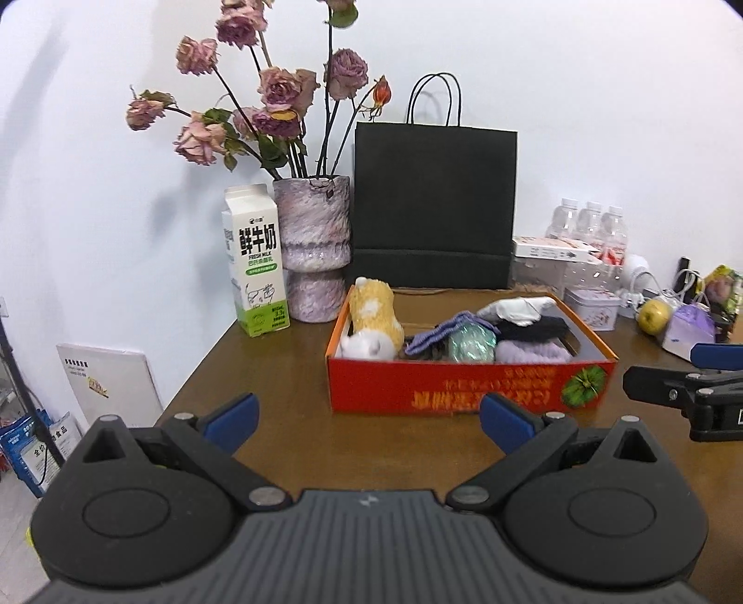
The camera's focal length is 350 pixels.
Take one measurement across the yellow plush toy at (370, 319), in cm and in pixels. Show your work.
Actual size ~ 6.4 cm
Endpoints: (351, 316), (401, 326)
Size in pixels = sqrt((401 - 351)**2 + (326 - 316)**2) = 51 px
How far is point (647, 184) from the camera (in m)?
0.551
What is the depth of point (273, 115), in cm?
37.2
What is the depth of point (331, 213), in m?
0.512
